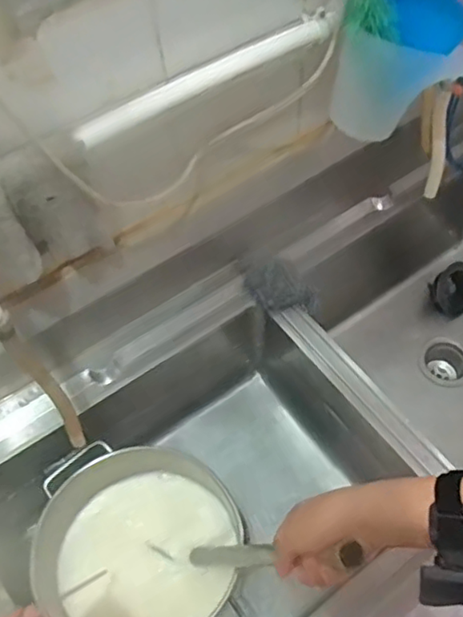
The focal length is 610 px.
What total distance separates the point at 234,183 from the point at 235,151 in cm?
4.8

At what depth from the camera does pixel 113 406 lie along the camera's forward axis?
103.7cm

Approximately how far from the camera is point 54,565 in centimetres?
77.5

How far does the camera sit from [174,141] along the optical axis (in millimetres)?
848

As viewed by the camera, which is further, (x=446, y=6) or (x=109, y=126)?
(x=109, y=126)

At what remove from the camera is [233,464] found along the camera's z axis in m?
1.027

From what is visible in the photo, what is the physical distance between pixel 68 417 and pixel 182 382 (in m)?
0.364

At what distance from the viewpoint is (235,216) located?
3.145 ft

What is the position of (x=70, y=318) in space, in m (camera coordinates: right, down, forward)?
(-0.212, 0.018, 0.856)

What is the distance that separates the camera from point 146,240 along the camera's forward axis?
883mm

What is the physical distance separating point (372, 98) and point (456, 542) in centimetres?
55.2

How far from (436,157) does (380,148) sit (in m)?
0.180

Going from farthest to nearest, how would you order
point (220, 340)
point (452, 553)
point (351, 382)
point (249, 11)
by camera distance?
point (220, 340)
point (351, 382)
point (249, 11)
point (452, 553)

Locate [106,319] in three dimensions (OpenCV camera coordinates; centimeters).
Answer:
(-17.1, 2.0, 88.8)

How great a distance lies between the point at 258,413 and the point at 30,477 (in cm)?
37.2

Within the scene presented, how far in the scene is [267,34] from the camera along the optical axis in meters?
0.807

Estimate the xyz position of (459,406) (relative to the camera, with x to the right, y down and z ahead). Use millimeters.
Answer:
(444, 192, 1129)

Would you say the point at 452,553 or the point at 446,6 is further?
the point at 446,6

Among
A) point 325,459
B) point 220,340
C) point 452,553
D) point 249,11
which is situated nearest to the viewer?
point 452,553

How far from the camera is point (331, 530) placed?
0.486 metres

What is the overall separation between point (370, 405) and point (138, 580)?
396mm

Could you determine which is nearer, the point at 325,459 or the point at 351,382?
the point at 351,382

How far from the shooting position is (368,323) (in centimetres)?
117.9
